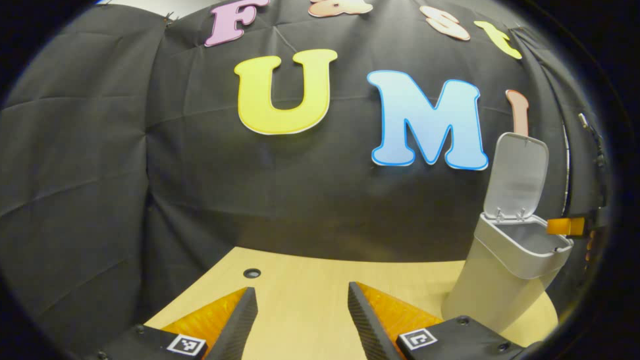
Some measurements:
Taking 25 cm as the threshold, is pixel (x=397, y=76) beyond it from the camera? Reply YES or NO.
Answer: YES
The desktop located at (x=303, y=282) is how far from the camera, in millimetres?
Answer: 581 mm
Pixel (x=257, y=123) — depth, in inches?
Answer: 25.3 in
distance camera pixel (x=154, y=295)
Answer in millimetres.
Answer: 673 mm
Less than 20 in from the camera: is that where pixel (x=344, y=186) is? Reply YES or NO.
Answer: NO
